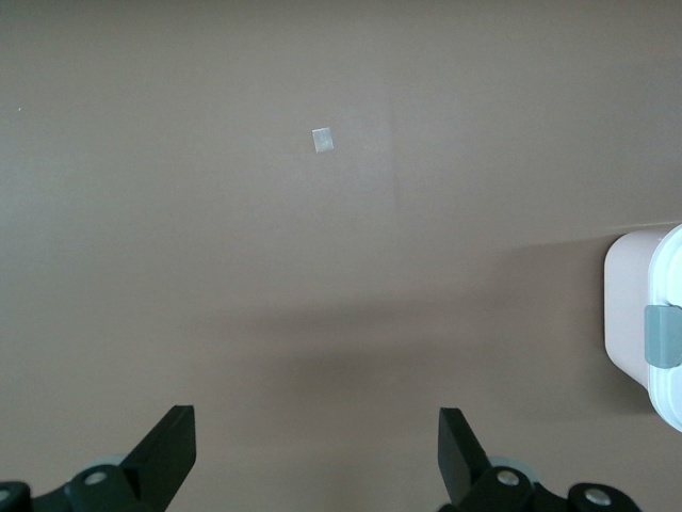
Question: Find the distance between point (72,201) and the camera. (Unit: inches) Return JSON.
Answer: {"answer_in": 22.7}

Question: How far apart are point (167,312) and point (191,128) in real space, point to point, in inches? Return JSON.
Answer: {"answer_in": 10.3}

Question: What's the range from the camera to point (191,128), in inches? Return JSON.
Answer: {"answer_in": 22.1}

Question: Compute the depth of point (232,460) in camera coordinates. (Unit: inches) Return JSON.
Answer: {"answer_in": 24.6}

